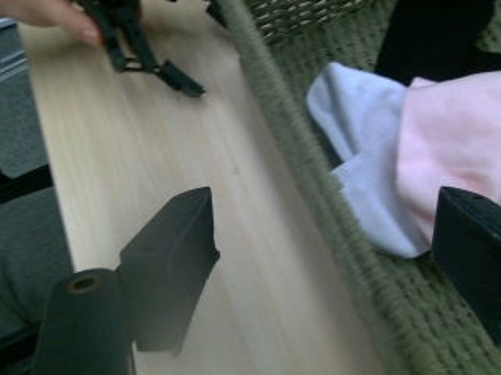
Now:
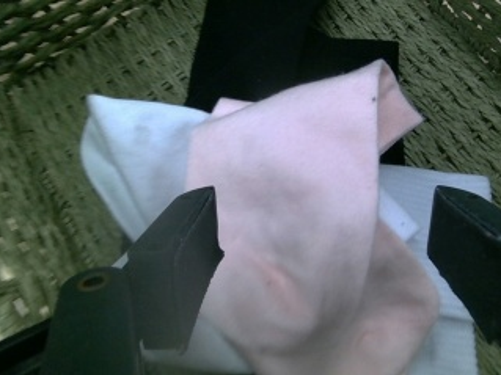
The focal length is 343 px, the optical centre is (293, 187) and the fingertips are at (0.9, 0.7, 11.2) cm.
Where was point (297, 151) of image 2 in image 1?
[485, 109]
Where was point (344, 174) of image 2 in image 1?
out of view
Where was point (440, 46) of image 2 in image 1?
out of view
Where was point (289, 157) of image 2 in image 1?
[480, 112]
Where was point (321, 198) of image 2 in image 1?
[500, 136]
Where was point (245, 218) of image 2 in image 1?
[442, 146]
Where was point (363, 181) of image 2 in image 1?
out of view
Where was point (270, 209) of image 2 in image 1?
[463, 141]
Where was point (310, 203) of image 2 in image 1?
[493, 137]
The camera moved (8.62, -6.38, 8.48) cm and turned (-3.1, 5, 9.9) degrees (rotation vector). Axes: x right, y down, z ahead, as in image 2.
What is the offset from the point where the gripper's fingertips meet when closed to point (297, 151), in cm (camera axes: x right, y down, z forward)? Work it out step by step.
Same point in image 1: (485, 109)
Lens distortion: small
With the camera's turn undone = (485, 109) rotated by (3.1, -5, -9.9) degrees = (433, 64)
Disparity in x = 433 - 297 = 136 px
Pixels from centre = 433 - 293 = 140 px
Depth = (focal length · move right - pixels from centre · move ahead) / disparity = (343 · 8.62 - 140 · 8.48) / 136 = (2956.66 - 1187.2) / 136 = 1769.46 / 136 = 13.0 cm
Right of the camera = (x - centre x) · depth / focal length = (297 - 293) · 13.0 / 343 = 0.2 cm
Down from the camera = (y - centre y) · depth / focal length = (151 - 187) · 13.0 / 343 = -1.4 cm
From the fingertips = (right, down, depth) - fingertips = (0.2, -1.4, 13.0) - (0.9, 0.7, 11.2) = (-0.7, -2.1, 1.8) cm
If I closed now, would that point be between the fingertips? no
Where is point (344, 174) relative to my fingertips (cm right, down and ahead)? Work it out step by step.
Same point in image 1: out of view, so can't triangulate
Estimated depth ≈ 12.7 cm
Right of the camera = (x - centre x) · depth / focal length = (344 - 293) · 12.7 / 343 = 1.9 cm
Down from the camera = (y - centre y) · depth / focal length = (174 - 187) · 12.7 / 343 = -0.5 cm
From the fingertips = (right, down, depth) - fingertips = (1.9, -0.5, 12.7) - (0.9, 0.7, 11.2) = (1.0, -1.2, 1.5) cm
If I closed now, would that point be between the fingertips? no
